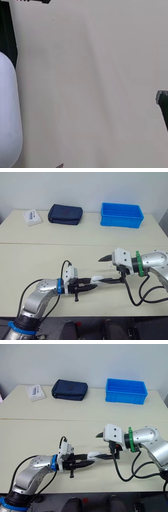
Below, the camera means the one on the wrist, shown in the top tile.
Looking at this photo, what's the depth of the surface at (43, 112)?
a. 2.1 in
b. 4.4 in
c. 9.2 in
c. 9.2 in
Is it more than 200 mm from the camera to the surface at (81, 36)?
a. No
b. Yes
b. Yes
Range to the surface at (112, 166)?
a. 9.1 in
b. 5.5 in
a. 9.1 in
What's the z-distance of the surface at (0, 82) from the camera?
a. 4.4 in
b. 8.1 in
a. 4.4 in
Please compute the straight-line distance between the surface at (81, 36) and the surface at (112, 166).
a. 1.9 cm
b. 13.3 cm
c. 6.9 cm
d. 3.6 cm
b. 13.3 cm
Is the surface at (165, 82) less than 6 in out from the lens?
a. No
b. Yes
a. No
